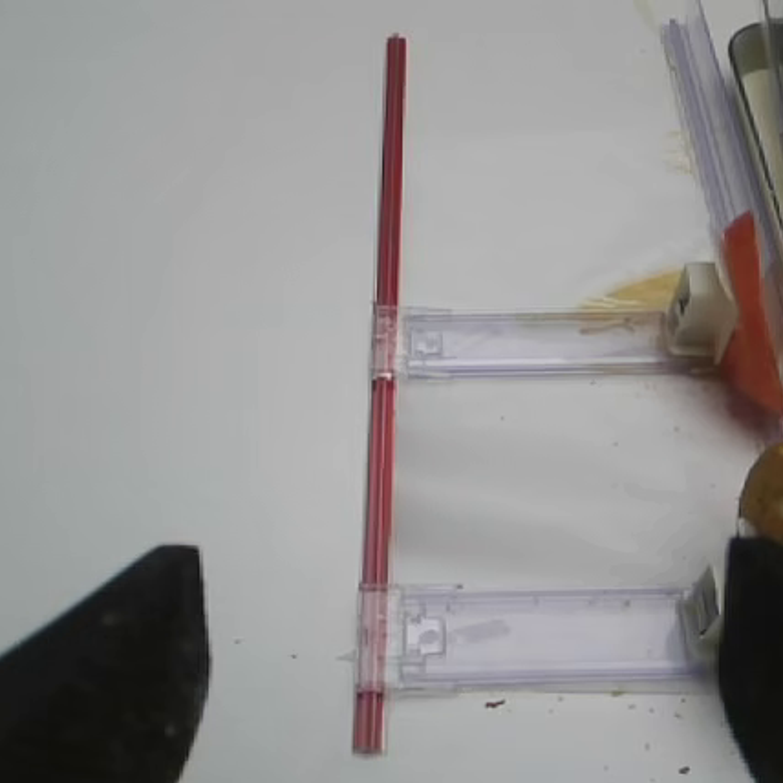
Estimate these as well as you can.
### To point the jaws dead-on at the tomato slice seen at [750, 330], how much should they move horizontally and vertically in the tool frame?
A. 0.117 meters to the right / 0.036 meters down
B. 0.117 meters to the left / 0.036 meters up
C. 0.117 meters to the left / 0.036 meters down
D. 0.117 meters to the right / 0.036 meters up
A

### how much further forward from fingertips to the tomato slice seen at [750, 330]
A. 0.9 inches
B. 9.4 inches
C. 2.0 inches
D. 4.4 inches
B

